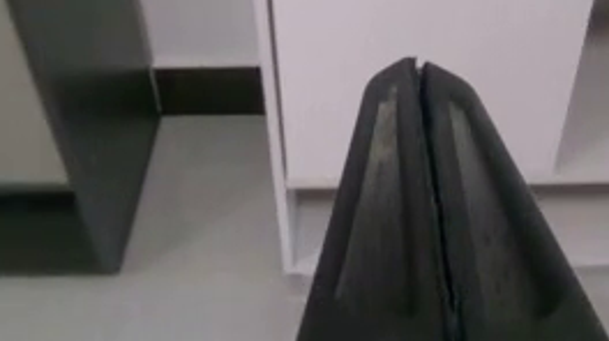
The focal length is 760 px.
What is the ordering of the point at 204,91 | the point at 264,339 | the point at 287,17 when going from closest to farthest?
the point at 287,17 < the point at 264,339 < the point at 204,91

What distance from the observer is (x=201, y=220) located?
0.856 meters

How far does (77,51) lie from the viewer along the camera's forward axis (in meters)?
0.687

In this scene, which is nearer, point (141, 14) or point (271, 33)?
point (271, 33)

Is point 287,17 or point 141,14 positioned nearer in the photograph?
point 287,17

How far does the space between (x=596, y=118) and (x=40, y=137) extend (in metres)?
0.515

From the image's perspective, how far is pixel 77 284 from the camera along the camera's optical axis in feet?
2.657

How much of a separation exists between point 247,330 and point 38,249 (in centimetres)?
23.0

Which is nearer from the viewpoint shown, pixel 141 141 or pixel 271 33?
pixel 271 33

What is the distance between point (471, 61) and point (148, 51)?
44.8 cm

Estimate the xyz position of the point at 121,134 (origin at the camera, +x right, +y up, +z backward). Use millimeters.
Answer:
(-192, 39, -818)

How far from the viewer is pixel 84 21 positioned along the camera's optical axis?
69.8 cm

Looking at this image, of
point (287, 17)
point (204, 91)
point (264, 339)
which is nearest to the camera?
point (287, 17)

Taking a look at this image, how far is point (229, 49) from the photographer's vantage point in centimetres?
91.7

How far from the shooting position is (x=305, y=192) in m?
0.775

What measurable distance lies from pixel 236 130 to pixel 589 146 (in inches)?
16.72

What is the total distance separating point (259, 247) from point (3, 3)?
374 millimetres

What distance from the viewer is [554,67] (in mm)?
597

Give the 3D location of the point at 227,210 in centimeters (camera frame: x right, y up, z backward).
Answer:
(-8.6, -4.3, -86.3)

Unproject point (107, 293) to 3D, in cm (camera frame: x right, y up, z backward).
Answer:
(-19.9, -12.3, -80.1)

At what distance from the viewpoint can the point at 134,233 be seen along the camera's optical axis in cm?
85.1

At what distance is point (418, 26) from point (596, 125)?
264 mm

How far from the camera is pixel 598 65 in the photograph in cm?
78.3
